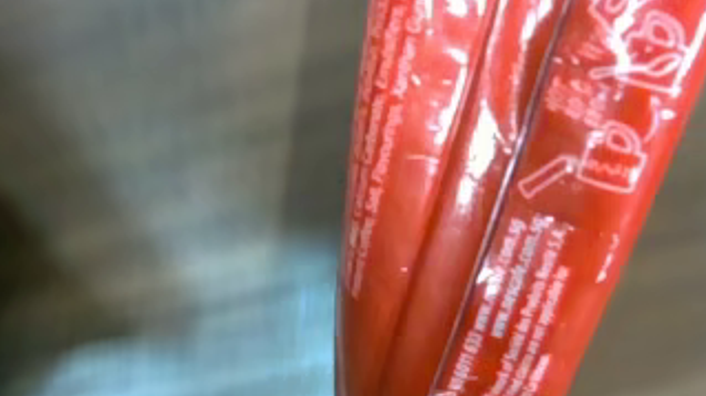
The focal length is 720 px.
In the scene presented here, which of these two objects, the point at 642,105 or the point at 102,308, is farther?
the point at 102,308

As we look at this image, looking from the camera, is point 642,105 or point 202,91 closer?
point 642,105

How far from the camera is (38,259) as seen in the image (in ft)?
0.32

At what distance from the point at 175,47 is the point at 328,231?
2.7 centimetres

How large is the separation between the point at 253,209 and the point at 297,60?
0.02 m

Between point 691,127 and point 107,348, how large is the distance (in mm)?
80

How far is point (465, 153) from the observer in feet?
0.21

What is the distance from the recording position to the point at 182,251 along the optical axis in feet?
0.30

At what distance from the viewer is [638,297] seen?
8.4cm

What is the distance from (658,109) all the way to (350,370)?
4.1 centimetres

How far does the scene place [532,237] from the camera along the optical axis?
6.5cm

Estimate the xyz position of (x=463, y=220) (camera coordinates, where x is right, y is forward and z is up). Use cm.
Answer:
(1.0, 6.6, -0.2)

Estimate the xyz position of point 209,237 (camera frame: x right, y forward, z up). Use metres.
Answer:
(-0.018, 0.090, -0.005)

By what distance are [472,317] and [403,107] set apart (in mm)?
21

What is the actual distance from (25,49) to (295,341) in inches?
1.86

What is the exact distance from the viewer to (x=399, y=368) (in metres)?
0.07

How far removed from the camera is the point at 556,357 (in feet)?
0.22

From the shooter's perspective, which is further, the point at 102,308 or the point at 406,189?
the point at 102,308

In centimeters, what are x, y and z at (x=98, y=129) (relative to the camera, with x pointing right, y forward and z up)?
(-2.9, 8.6, 0.8)

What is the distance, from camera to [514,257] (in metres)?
0.07

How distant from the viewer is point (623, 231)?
0.209ft
